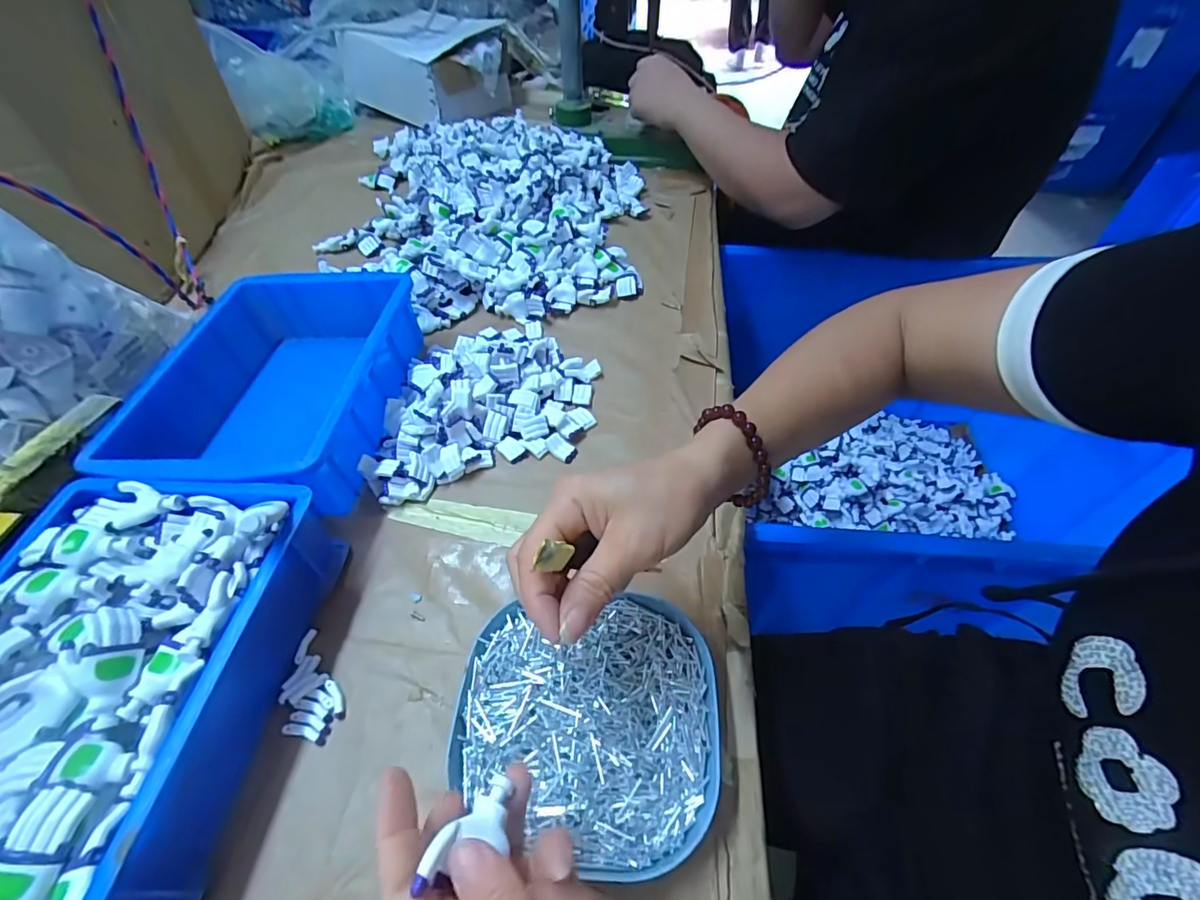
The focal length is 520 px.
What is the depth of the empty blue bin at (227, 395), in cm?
46.2
